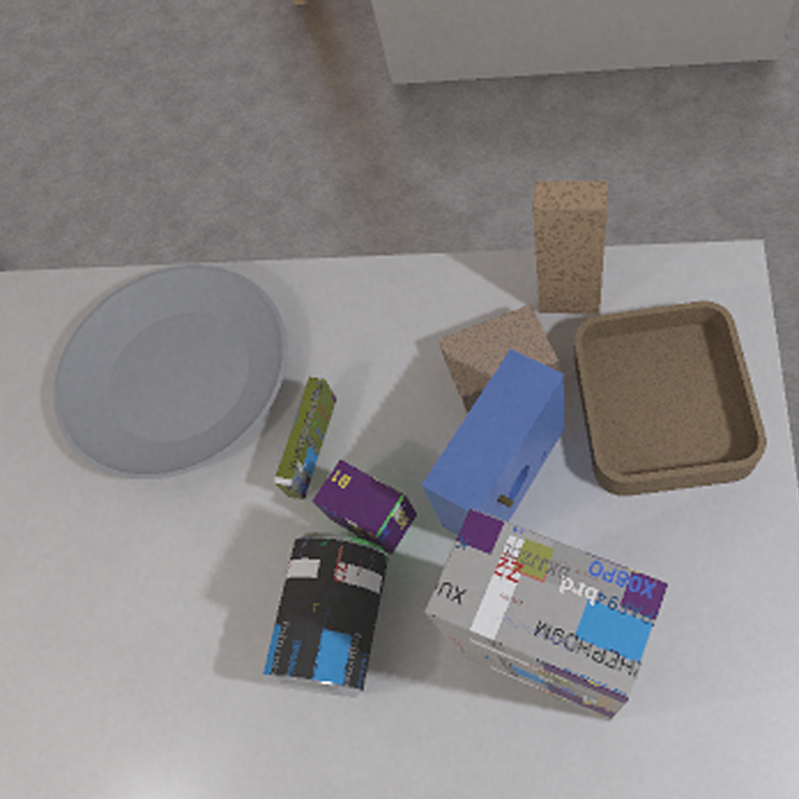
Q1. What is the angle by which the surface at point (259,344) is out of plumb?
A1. 69°

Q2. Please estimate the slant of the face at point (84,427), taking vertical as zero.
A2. 64°

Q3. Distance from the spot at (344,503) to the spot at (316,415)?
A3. 10 cm

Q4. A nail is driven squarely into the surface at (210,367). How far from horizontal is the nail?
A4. 90°

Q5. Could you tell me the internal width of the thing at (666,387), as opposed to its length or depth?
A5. 12 cm

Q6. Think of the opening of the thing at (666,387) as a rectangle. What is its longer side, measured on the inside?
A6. 14 cm

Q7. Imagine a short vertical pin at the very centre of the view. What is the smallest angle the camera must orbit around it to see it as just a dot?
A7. 28°

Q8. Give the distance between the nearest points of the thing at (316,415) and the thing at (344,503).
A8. 3 cm

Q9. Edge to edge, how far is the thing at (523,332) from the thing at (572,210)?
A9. 1 cm

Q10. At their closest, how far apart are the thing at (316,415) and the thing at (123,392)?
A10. 3 cm

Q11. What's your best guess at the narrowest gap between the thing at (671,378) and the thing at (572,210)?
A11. 2 cm

